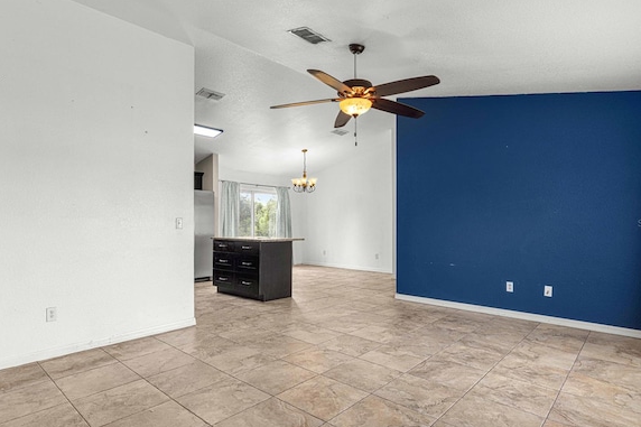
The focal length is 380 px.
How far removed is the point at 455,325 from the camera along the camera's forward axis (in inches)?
160

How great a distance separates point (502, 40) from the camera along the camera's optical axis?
313cm

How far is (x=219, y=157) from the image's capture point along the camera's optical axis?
309 inches

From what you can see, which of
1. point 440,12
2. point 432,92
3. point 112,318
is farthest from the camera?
point 432,92

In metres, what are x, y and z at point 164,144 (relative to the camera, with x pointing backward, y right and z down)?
(-3.76, -1.55, -0.69)

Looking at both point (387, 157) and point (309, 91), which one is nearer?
point (309, 91)

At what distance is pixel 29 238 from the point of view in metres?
2.93

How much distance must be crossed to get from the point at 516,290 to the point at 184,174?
4.01 metres

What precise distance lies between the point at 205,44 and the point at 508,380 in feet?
13.5

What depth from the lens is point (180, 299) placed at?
3.88 meters

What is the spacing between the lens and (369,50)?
3603mm

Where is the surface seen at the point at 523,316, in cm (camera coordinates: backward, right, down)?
(-440, 239, 121)

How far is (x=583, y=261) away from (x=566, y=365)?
1.57 meters

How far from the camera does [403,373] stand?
9.03 ft

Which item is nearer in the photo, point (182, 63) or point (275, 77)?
point (182, 63)

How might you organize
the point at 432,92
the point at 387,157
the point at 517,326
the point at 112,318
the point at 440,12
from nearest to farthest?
the point at 440,12
the point at 112,318
the point at 517,326
the point at 432,92
the point at 387,157

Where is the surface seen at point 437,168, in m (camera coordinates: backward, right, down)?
(-5.10, 1.58, -0.60)

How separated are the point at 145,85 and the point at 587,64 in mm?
4046

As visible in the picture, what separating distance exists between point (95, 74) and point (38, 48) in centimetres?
42

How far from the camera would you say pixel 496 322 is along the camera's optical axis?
13.9 ft

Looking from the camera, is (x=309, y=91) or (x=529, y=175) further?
(x=309, y=91)

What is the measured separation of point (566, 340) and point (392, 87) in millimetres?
2937

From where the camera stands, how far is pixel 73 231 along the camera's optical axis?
315 centimetres
